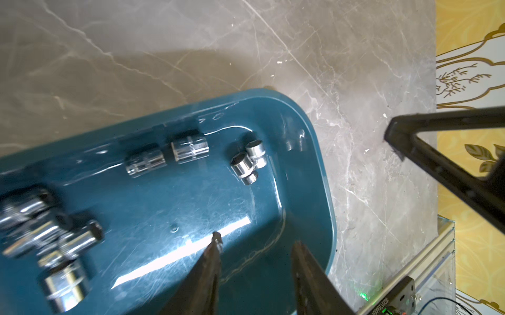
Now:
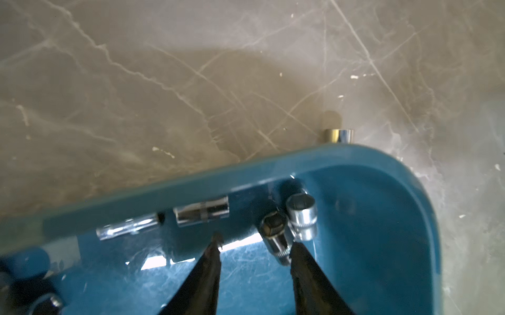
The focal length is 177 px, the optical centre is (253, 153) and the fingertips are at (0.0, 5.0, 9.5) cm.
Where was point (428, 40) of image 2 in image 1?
[324, 35]
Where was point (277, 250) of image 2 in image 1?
[242, 173]
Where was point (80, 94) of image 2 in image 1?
[97, 85]
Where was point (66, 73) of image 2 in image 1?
[86, 73]
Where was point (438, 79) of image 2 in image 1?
[335, 60]
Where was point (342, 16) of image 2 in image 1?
[265, 23]
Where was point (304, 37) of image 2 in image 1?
[242, 39]
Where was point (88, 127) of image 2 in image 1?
[105, 107]
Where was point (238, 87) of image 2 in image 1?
[203, 74]
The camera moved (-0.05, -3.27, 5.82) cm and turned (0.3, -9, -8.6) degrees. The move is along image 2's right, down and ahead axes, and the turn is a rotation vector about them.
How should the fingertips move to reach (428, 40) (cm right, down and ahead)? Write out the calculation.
In image 1: (324, 35)
Lens distortion: small
With the camera's turn undone = (324, 35) rotated by (-0.3, 9, 8.6) degrees = (377, 41)
Disparity in x = 377 - 428 = -51 px
Pixels from centre = 377 - 253 = 124 px
Depth = (focal length * move right - pixels from centre * move ahead) / disparity = (177 * (-0.05) - 124 * 5.82) / (-51) = (-8.85 - 721.68) / (-51) = -730.53 / (-51) = 14.3 cm
Right of the camera ≈ 14.2 cm
Down from the camera ≈ -8.6 cm
From the fingertips = (right, down, depth) - fingertips = (14.2, -8.6, 14.3) - (0.0, 5.0, 9.5) = (14.2, -13.6, 4.8) cm
Between the fingers? no
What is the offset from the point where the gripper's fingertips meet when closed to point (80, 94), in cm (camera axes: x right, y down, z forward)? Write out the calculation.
In image 1: (97, 85)
Lens distortion: small
With the camera's turn undone = (97, 85) rotated by (-0.3, 9, 8.6) degrees = (151, 75)
Disparity in x = 151 - 80 = 71 px
Pixels from centre = 151 - 253 = -102 px
Depth = (focal length * move right - pixels from centre * move ahead) / disparity = (177 * (-0.05) - (-102) * 5.82) / 71 = (-8.85 - (-593.64)) / 71 = 584.79 / 71 = 8.2 cm
Right of the camera ≈ -8.1 cm
Down from the camera ≈ -2.6 cm
From the fingertips = (right, down, depth) - fingertips = (-8.1, -2.6, 8.2) - (0.0, 5.0, 9.5) = (-8.1, -7.6, -1.3) cm
Between the fingers? no
